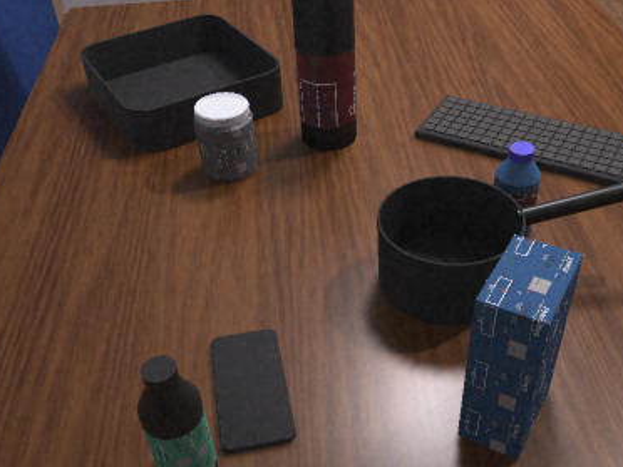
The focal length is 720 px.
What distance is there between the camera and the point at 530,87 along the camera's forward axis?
1263 mm

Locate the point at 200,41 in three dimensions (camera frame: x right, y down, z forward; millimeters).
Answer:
(-213, -368, 1418)

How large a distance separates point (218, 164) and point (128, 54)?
16.55 inches

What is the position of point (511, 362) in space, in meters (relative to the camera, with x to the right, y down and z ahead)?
(0.173, 0.111, 0.616)

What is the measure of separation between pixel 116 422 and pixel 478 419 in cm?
37.2

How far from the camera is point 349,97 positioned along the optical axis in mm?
1100

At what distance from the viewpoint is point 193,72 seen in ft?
4.49

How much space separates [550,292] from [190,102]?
715 millimetres

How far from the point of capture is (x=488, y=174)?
3.498 feet

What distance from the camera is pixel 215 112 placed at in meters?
1.04

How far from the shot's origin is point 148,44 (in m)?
1.37

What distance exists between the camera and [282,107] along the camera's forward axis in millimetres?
1254

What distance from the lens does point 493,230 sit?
91.0cm

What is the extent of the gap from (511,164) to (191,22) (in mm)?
750

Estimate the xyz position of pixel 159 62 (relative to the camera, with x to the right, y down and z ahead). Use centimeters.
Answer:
(-28.6, -32.2, 139.9)

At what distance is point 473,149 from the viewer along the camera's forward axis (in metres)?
1.11
